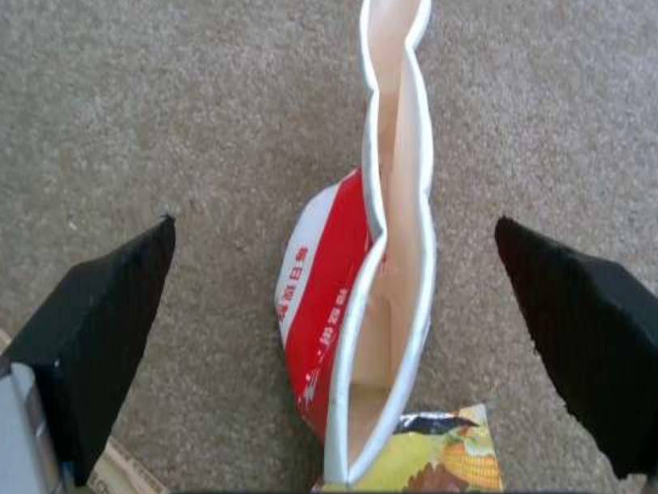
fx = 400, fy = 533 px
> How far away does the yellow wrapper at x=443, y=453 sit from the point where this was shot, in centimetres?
17.6 centimetres
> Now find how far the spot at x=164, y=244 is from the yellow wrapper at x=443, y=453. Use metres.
0.135 metres
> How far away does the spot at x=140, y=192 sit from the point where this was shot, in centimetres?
22.0 centimetres
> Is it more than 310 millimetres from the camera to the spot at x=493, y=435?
No
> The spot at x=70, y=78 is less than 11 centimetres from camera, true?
No
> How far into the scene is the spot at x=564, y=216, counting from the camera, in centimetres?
25.9 centimetres
